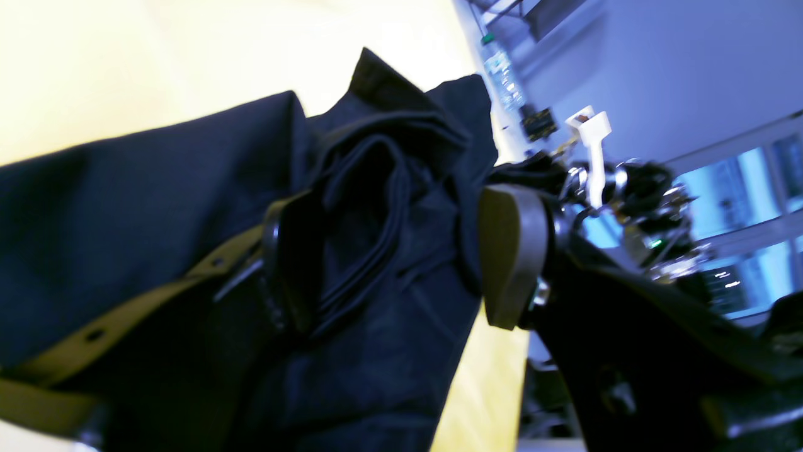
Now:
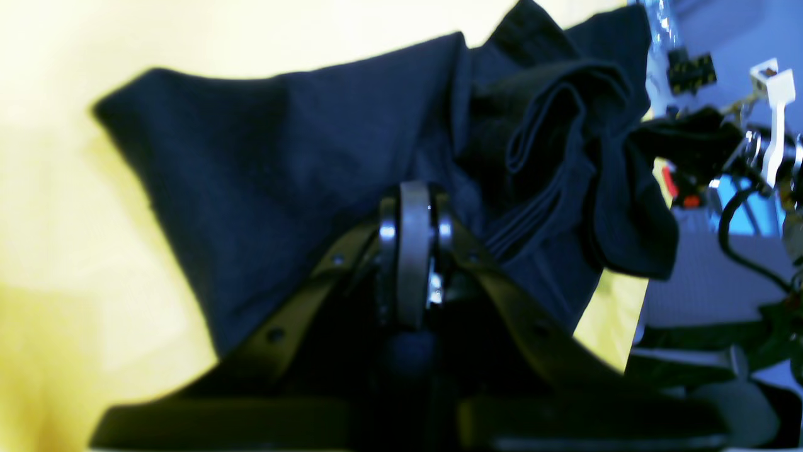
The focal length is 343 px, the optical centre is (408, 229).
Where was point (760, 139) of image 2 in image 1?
[584, 171]
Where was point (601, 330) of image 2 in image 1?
[496, 349]
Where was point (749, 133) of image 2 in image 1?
[574, 169]
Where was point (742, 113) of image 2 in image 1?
[566, 154]
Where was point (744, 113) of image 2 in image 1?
[568, 153]
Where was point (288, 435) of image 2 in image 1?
on the gripper
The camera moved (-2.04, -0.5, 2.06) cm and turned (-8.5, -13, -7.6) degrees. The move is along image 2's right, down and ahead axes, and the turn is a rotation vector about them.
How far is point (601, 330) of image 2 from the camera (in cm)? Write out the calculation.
In image 1: (496, 349)
Lens distortion: small
With the camera's turn undone = (496, 349) rotated by (8.5, 13, 7.6) degrees = (565, 318)
Disparity in x = 565 - 601 = -36 px
Pixels from centre = 565 - 408 = 157 px
Depth = (focal length * move right - pixels from centre * move ahead) / disparity = (343 * (-2.04) - 157 * 2.06) / (-36) = (-699.72 - 323.42) / (-36) = -1023.14 / (-36) = 28.4 cm
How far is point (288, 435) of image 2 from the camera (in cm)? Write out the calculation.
In image 1: it moves with the camera, so can't triangulate
Depth by eye: about 3.9 cm
